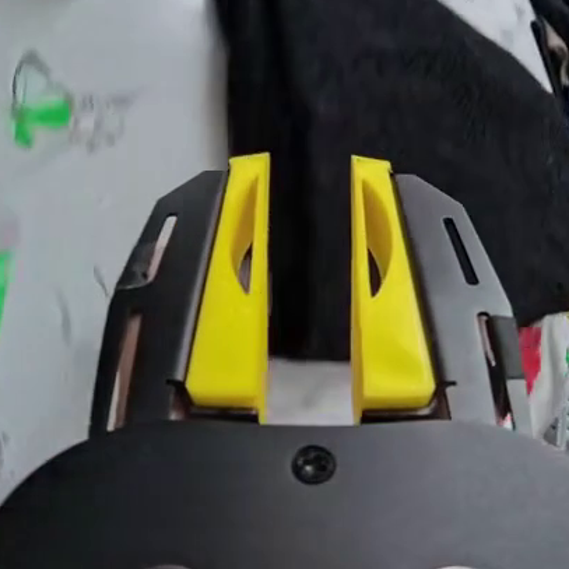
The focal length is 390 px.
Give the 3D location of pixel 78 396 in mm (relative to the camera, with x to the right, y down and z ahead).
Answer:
(-100, 60, 183)

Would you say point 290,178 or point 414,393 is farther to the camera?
point 290,178

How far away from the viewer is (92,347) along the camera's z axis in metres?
0.186

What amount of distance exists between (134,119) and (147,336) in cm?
15.3

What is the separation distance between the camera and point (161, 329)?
0.078m

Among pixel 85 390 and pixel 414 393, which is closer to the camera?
pixel 414 393

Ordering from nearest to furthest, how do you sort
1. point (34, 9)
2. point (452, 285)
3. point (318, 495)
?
point (318, 495) < point (452, 285) < point (34, 9)

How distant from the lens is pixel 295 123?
196 millimetres

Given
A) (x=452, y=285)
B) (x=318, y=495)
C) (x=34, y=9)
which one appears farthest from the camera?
(x=34, y=9)

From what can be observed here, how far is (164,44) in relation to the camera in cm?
18.9

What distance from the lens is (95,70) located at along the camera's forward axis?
172 mm

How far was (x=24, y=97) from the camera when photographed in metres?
0.155

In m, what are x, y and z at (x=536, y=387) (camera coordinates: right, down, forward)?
(0.306, 0.150, 0.438)

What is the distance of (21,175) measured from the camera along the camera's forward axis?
16.0 cm

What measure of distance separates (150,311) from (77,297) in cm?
12.3

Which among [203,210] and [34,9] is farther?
[34,9]

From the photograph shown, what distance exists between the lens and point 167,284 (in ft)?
0.276

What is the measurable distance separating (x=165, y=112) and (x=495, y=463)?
20.8 centimetres

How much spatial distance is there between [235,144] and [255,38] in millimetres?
63

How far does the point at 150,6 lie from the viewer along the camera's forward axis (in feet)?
0.592

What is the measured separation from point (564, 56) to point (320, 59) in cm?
60.6

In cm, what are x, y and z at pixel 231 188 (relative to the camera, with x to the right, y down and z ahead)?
(-1.4, -2.5, 10.2)

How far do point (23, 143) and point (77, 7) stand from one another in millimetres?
81
